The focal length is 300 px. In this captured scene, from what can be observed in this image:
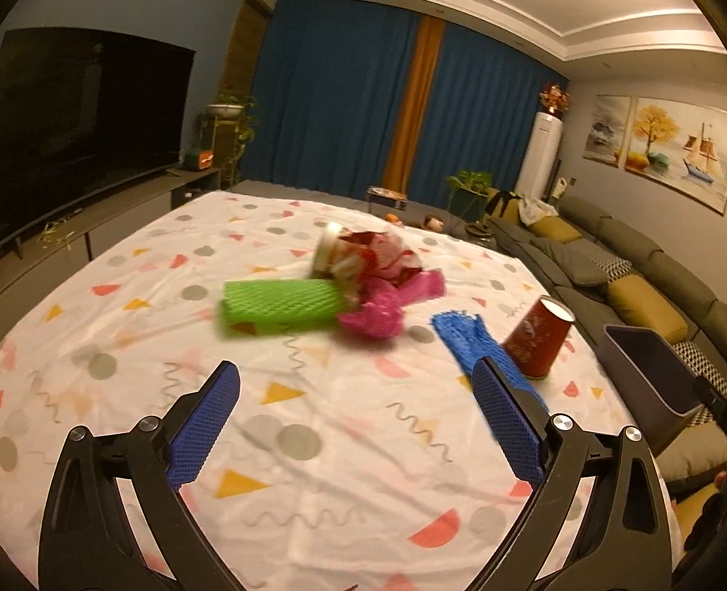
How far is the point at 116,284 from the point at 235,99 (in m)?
2.229

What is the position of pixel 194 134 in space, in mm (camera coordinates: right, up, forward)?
(-1346, 1276, 1798)

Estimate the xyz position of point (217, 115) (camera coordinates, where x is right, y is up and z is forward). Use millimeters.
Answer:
(-1091, 1339, 1701)

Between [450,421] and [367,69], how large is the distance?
3.354m

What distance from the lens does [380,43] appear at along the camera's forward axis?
7.488 feet

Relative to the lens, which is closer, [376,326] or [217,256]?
[376,326]

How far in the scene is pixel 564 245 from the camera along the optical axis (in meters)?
1.816

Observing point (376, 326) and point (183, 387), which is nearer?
point (183, 387)

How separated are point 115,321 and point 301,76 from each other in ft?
10.890

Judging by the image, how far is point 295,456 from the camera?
17.4 centimetres

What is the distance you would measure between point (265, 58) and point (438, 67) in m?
1.930

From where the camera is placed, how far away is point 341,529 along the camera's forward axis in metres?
0.136

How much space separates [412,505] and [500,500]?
0.073 meters

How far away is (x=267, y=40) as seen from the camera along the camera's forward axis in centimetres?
221.2

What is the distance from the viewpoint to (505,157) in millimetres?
2904

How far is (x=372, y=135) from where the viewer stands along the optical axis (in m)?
2.851

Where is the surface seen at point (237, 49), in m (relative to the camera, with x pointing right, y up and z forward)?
(-1.209, 2.366, 1.884)

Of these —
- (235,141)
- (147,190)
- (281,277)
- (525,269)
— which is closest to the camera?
(281,277)

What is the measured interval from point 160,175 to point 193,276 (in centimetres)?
175.9

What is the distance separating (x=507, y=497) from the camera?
0.166 meters

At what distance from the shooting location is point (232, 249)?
0.389 m

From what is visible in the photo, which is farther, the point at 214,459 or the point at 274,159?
the point at 274,159

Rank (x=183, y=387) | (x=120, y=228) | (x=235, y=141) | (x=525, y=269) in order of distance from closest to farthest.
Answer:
(x=183, y=387) < (x=525, y=269) < (x=120, y=228) < (x=235, y=141)
